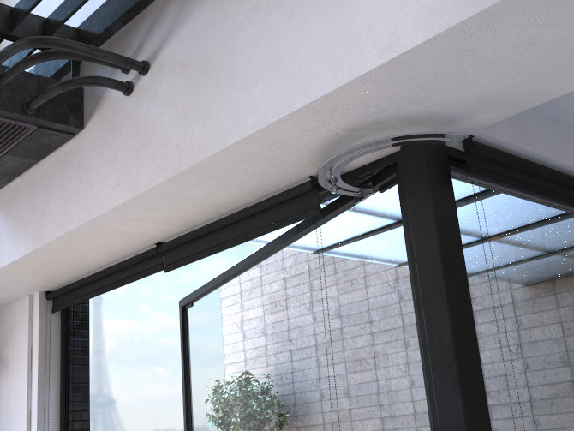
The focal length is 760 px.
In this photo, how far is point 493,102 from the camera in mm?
2289

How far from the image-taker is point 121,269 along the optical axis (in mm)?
3683

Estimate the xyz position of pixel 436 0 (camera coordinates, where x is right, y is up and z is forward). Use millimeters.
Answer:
(371, 534, 1889)

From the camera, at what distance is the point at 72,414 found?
13.6 ft

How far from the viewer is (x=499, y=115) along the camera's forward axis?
239cm

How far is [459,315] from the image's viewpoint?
2362mm

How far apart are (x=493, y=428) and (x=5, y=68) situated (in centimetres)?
227

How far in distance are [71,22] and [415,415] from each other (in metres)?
2.15

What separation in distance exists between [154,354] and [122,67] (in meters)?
40.3

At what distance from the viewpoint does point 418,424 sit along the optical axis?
2.48 m

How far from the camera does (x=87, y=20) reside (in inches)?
127

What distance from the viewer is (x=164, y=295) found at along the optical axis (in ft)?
141

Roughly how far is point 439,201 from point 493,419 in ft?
2.31

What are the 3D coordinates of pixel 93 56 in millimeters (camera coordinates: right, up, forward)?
(-705, 578, 2751)

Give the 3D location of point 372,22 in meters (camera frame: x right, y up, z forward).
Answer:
(0.23, 0.52, 2.04)

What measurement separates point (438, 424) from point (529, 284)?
73 cm

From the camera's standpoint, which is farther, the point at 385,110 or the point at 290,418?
the point at 290,418

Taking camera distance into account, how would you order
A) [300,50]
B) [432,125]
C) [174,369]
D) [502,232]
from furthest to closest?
[174,369], [502,232], [432,125], [300,50]

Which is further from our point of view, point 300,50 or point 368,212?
point 368,212

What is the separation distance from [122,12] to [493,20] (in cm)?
167

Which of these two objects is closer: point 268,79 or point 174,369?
point 268,79

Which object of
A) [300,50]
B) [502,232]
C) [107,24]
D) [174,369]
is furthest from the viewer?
[174,369]

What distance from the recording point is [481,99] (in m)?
2.26
